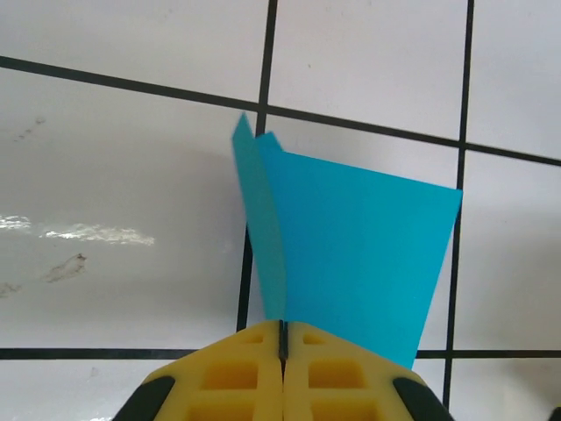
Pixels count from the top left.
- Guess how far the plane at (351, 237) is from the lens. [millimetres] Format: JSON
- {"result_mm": 126}
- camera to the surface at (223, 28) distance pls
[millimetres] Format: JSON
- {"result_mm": 140}
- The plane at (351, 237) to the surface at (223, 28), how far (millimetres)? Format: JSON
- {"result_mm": 98}
